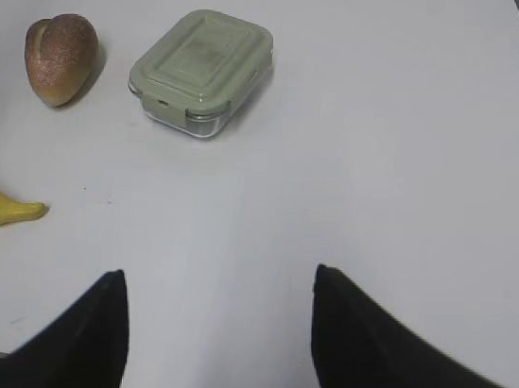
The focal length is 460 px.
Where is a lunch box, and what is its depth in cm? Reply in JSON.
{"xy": [201, 69], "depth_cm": 43.1}
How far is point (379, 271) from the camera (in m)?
0.376
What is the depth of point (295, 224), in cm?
40.2
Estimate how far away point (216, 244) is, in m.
0.391
